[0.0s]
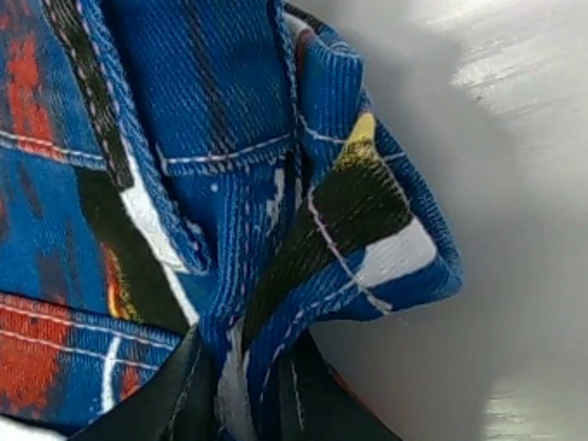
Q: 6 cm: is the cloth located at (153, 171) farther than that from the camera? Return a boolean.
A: True
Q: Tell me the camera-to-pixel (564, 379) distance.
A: 14.2 cm
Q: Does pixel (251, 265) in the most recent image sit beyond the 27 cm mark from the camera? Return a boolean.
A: False
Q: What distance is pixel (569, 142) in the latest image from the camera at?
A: 13.2 cm
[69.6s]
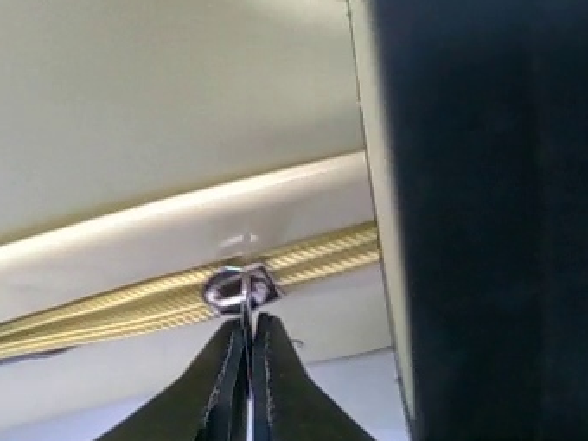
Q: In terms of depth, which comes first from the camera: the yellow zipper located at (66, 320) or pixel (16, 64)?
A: Pixel (16, 64)
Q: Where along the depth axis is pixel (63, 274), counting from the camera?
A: 13.1 cm
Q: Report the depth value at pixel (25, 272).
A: 13.0 cm
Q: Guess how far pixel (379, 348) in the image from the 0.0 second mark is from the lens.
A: 16.0 cm
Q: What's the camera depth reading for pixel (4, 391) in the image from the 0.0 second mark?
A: 16.7 cm
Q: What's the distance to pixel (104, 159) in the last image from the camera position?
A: 11.1 cm
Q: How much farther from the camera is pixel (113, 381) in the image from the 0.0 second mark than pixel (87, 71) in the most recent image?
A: 5.1 cm
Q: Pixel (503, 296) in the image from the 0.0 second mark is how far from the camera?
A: 14.4 cm
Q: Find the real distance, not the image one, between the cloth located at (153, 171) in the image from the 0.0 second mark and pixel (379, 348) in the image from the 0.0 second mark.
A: 7.1 cm
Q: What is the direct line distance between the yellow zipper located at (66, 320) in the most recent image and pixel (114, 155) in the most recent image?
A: 5.1 cm
